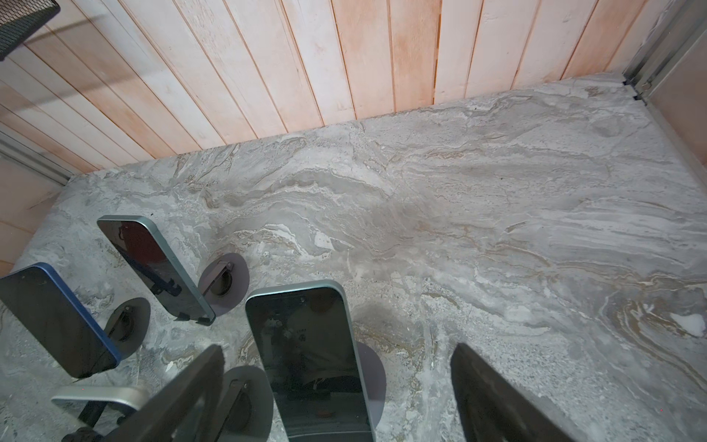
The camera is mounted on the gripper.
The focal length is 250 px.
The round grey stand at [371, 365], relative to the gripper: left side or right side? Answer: Right
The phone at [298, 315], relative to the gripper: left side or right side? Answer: Left
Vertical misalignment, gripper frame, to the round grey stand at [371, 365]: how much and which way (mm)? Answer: Down by 161 millimeters
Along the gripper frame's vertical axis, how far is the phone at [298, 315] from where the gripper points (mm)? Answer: Down by 43 millimeters
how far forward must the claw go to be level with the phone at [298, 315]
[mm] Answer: 60 millimeters
